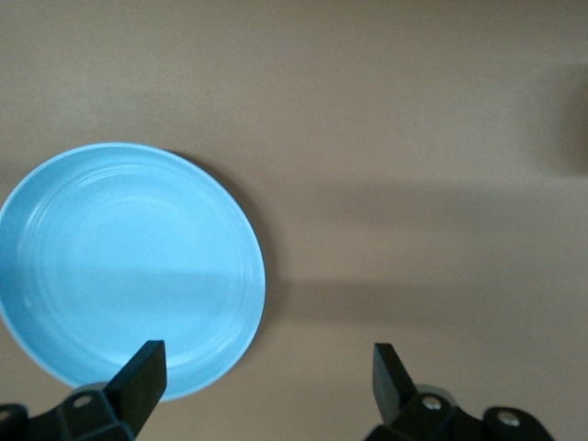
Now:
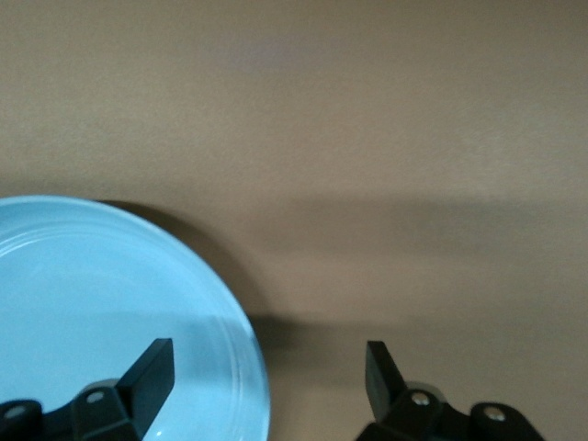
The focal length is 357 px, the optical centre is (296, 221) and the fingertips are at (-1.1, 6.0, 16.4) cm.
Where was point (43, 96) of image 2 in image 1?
[109, 75]
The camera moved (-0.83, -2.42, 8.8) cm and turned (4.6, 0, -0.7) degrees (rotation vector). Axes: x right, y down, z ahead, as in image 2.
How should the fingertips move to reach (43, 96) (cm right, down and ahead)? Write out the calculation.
Match in image 1: (109, 75)
Lens distortion: small
Corrected for the turn = (109, 75) rotated by (-4.6, 0, 0.7) degrees = (116, 105)
Disparity in x = 116 - 43 = 73 px
Pixels from centre = 116 - 296 = -180 px
Depth = (focal length * move right - pixels from centre * move ahead) / disparity = (357 * (-0.83) - (-180) * 8.8) / 73 = (-296.31 - (-1584)) / 73 = 1287.69 / 73 = 17.6 cm
Right of the camera: about -12.7 cm
Down from the camera: about -6.3 cm
Offset = (right, down, depth) - fingertips = (-12.7, -6.3, 17.6) - (-1.1, 6.0, 16.4) = (-11.6, -12.3, 1.2) cm
Between the fingers? no
